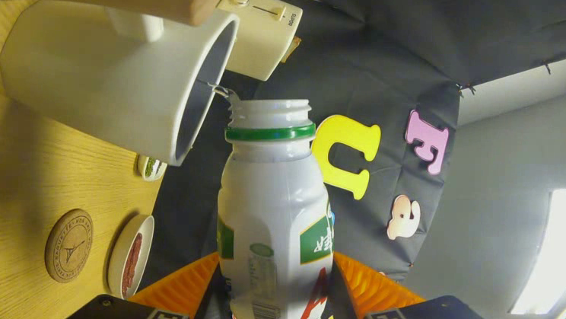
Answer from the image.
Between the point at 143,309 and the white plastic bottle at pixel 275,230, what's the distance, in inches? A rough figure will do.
3 inches.

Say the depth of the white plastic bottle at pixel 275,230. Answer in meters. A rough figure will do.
0.10 meters.

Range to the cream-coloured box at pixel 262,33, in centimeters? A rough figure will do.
43 centimeters.

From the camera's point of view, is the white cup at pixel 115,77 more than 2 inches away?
Yes.

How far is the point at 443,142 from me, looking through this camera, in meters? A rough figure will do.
1.27 meters.

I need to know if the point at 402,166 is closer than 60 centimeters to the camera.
No.

